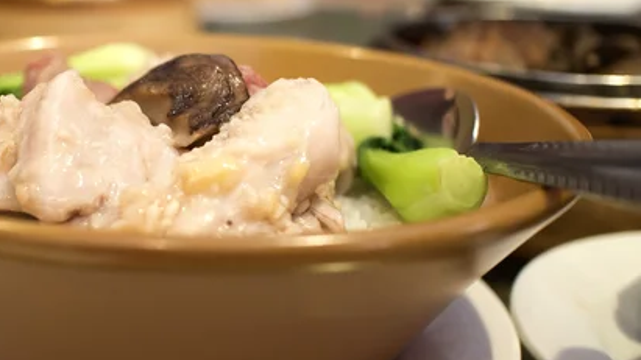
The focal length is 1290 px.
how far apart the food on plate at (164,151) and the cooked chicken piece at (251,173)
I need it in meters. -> About 0.021 meters
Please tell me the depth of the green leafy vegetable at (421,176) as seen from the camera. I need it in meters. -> About 0.305 meters
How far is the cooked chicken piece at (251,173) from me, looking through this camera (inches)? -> About 10.8 inches
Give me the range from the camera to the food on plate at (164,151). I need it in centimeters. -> About 28.2 centimeters
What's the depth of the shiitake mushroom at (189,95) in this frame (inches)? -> About 11.6 inches
